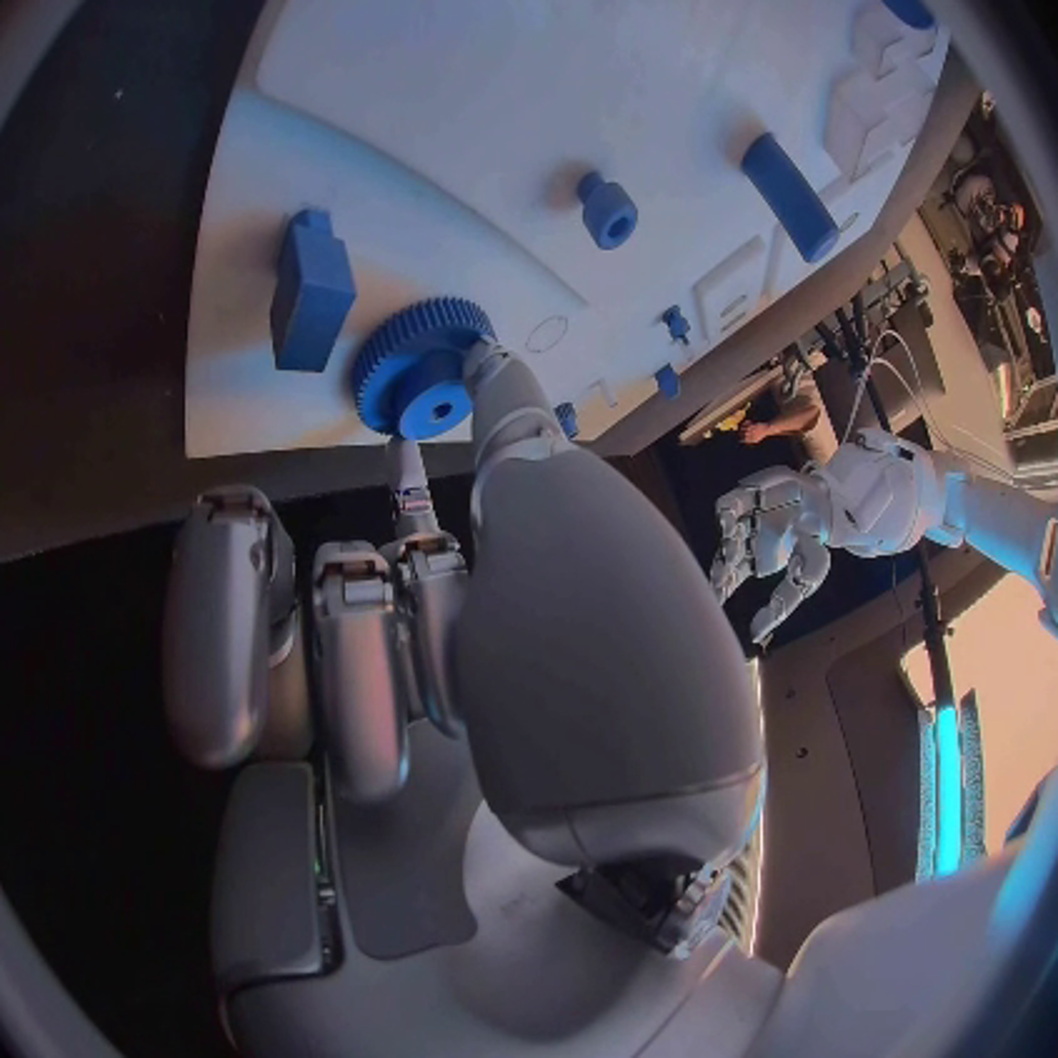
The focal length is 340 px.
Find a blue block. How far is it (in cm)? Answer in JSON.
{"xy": [311, 283], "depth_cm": 5.5}
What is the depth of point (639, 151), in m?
0.07
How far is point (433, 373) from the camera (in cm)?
12.0
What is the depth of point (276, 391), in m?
0.11
